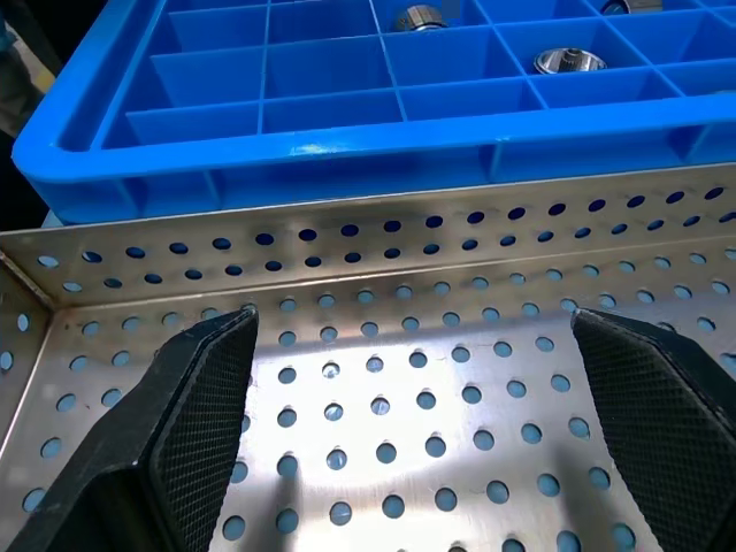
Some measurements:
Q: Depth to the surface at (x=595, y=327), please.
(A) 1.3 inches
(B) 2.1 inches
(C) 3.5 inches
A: C
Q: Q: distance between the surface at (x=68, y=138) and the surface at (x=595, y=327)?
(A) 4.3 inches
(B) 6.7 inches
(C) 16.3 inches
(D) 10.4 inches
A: B
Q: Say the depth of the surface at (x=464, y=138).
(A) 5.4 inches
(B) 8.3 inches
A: A
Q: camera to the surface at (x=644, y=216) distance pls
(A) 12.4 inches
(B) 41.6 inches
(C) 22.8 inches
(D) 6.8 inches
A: D
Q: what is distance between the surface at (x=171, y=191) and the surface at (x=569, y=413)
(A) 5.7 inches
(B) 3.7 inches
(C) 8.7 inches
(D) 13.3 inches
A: A
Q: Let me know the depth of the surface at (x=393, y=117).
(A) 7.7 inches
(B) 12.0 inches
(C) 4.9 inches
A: A
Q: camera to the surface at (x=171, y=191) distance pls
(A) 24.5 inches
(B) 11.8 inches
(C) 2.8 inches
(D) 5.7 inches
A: D
